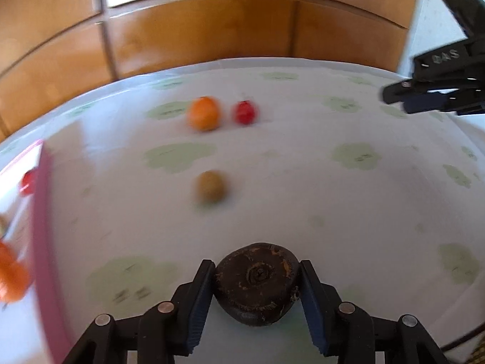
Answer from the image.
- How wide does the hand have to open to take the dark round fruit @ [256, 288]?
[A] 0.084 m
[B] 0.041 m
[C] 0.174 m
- B
